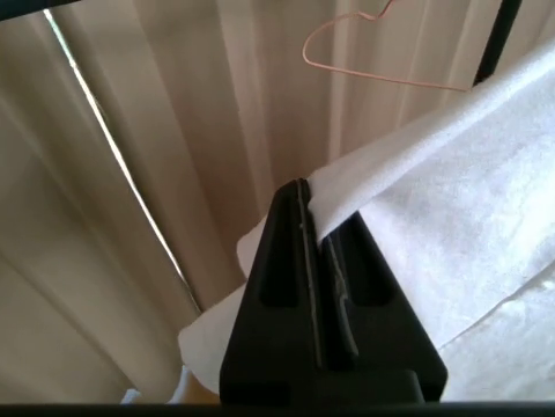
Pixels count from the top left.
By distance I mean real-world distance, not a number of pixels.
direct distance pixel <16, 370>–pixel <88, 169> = 48.6 centimeters
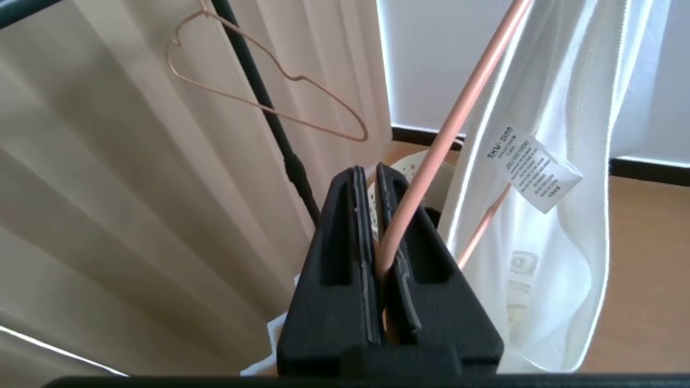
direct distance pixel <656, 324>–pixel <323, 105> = 116.3 centimeters
